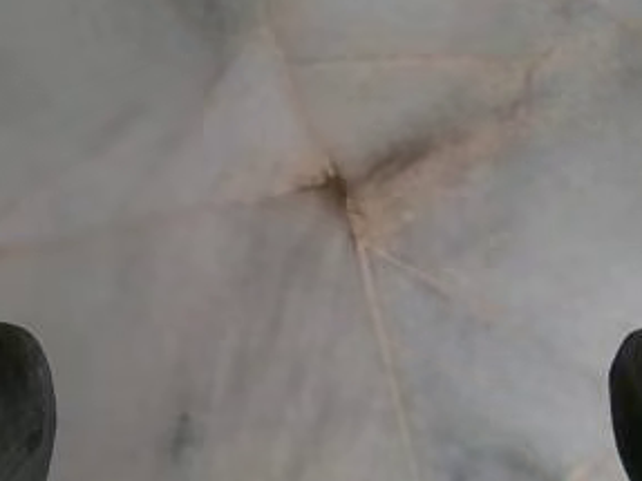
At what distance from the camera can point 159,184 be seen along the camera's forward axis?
691mm

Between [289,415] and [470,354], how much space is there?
138mm

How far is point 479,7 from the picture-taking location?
713 mm

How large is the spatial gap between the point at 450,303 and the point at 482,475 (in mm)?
125

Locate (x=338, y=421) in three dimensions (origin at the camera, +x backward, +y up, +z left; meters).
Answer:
(-0.657, -0.133, -0.012)

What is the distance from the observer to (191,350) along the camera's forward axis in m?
0.668

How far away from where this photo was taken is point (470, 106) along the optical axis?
0.700 m

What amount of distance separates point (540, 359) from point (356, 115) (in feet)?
0.736

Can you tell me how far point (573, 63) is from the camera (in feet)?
2.314

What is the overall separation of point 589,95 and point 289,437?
0.335 meters

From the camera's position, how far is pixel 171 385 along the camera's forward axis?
2.176 ft

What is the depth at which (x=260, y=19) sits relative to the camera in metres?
0.714

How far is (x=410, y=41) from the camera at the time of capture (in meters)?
0.709

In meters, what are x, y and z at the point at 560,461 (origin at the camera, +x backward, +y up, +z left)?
(-0.651, -0.157, -0.166)

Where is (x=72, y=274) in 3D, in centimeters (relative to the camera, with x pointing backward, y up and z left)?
(-67.9, -2.6, 19.2)

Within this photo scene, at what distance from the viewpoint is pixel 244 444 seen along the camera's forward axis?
655 mm

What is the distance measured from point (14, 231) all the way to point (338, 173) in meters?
0.256

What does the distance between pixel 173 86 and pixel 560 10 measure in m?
0.297
